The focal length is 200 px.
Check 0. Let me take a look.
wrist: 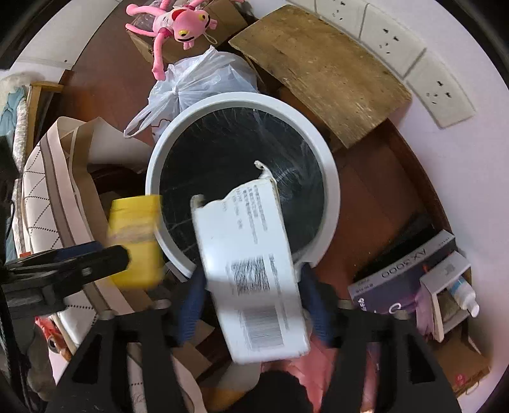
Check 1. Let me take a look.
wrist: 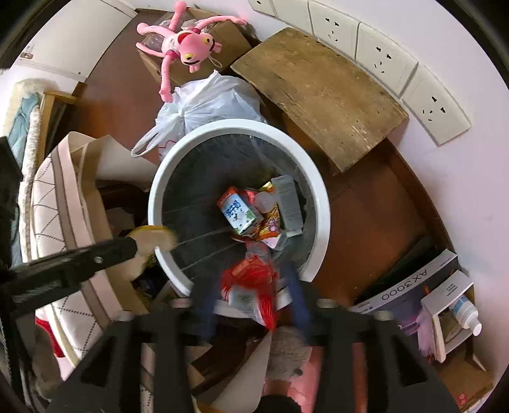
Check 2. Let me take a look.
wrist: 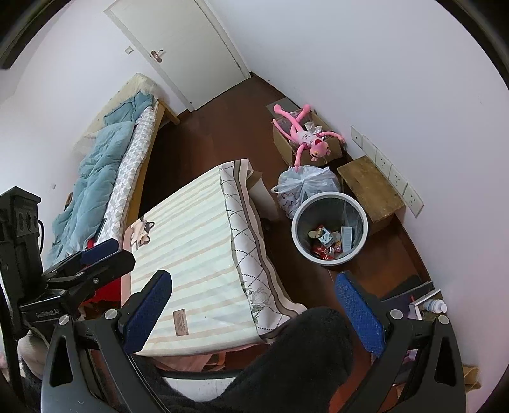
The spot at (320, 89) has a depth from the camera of 29.5in.
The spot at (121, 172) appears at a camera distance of 43.1in.
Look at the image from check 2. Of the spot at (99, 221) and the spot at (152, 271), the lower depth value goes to the spot at (152, 271).
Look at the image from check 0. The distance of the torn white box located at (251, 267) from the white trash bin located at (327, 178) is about 5.1in.
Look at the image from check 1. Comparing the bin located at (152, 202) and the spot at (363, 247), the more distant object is the spot at (363, 247).
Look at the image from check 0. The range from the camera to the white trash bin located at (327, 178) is 7.1in.
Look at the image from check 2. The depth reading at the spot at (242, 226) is 21.5in.
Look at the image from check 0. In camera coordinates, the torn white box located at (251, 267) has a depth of 3.8in.
